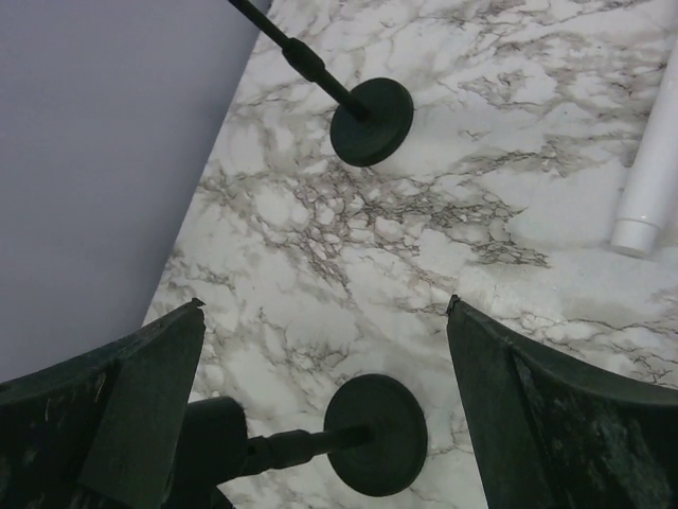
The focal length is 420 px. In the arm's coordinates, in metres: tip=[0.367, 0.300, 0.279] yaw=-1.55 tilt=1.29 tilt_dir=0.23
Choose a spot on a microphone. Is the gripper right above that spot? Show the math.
Microphone: at (373, 117)
Spot straight below the gripper: (510, 366)
Gap right in the picture ~ -0.105 m
Gap up in the picture ~ 0.283 m
Picture right, in the arm's axes = (cos(yaw), sin(yaw)) = (cos(-1.55), sin(-1.55)) = (0.021, -1.000)
Picture up, in the arm's axes = (-sin(yaw), cos(yaw)) = (1.000, 0.021)
Move = gap right * picture right + gap up * picture up = -0.105 * (0.021, -1.000) + 0.283 * (1.000, 0.021) = (0.281, 0.111) m
Target = tip + move = (0.367, 0.300) + (0.281, 0.111) = (0.648, 0.411) m
Length of the move = sqrt(0.281**2 + 0.111**2) = 0.302 m
Lined up (within 0.02 m)? 0.302 >= 0.02, so no
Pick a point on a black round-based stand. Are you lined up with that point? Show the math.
Black round-based stand: at (361, 142)
Spot straight below the gripper: (510, 366)
Gap right in the picture ~ -0.124 m
Gap up in the picture ~ 0.258 m
Picture right, in the arm's axes = (cos(yaw), sin(yaw)) = (cos(-1.55), sin(-1.55)) = (0.021, -1.000)
Picture up, in the arm's axes = (-sin(yaw), cos(yaw)) = (1.000, 0.021)
Move = gap right * picture right + gap up * picture up = -0.124 * (0.021, -1.000) + 0.258 * (1.000, 0.021) = (0.255, 0.129) m
Target = tip + move = (0.367, 0.300) + (0.255, 0.129) = (0.622, 0.429) m
Length of the move = sqrt(0.255**2 + 0.129**2) = 0.286 m
Lined up (within 0.02 m)? 0.286 >= 0.02, so no
